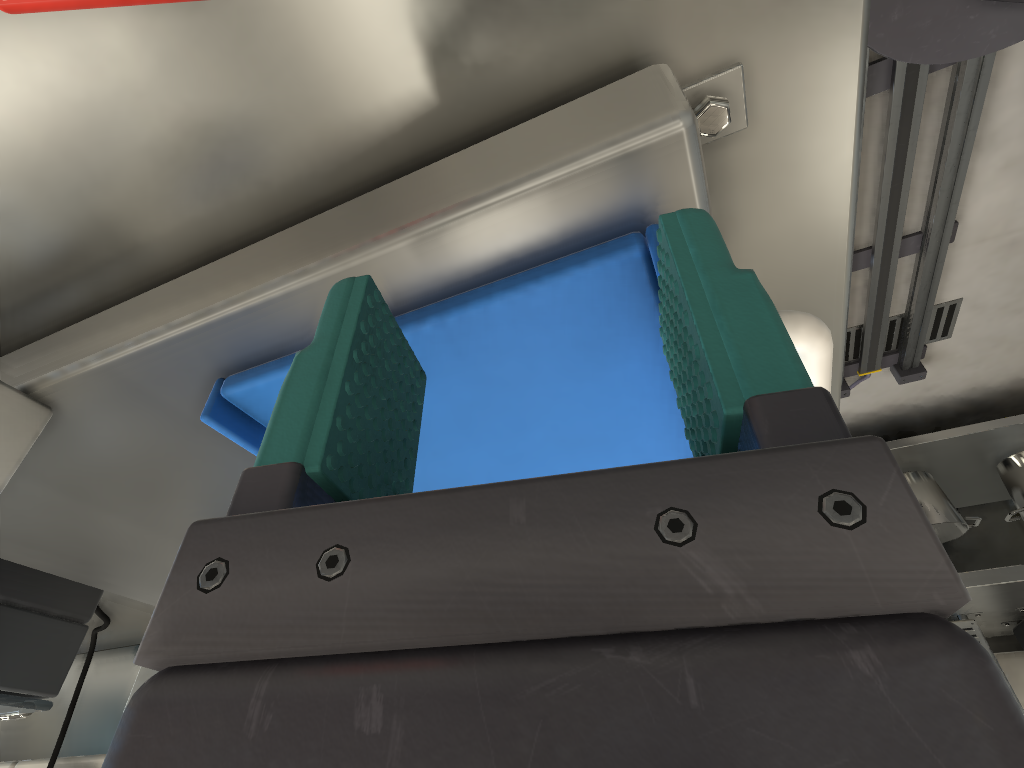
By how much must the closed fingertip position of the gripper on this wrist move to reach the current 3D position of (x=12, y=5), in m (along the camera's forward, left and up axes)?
(0.001, 0.127, 0.075)

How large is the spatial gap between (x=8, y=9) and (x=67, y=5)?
1.5 cm

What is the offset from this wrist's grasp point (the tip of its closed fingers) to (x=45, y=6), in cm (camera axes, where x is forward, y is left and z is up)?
(0.2, 12.0, 7.5)

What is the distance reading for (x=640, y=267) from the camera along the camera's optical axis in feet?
0.494

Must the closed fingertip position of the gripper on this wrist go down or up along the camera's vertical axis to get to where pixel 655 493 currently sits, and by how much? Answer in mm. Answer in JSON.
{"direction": "down", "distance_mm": 32}

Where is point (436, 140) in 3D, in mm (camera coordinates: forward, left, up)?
(184, 26, 85)

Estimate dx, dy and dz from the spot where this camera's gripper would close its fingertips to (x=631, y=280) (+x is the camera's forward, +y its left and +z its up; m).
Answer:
(0.024, -0.032, 0.011)

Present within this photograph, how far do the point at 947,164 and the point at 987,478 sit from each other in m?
1.299

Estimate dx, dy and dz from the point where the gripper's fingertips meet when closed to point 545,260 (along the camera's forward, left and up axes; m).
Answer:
(0.033, -0.007, 0.019)

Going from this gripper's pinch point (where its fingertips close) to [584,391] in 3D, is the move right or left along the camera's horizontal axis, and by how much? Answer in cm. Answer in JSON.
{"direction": "right", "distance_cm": 2.3}

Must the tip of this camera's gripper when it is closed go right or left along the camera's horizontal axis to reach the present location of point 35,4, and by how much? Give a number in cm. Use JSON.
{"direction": "left", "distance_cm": 12.2}

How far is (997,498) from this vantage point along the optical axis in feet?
6.276

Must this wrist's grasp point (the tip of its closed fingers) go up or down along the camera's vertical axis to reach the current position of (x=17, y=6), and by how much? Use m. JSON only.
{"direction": "up", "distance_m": 0.075}

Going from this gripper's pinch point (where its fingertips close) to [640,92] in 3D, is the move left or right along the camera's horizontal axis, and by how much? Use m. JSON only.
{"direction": "right", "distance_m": 0.032}

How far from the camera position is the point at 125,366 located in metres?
0.198

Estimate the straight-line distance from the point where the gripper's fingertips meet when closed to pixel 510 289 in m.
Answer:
0.031

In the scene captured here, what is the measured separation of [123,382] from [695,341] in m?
0.216

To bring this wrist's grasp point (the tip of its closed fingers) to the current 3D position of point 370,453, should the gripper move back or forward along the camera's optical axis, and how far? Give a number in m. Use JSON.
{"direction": "back", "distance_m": 0.024}

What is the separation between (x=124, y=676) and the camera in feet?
2.214

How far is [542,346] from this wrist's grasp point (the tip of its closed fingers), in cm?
4.7
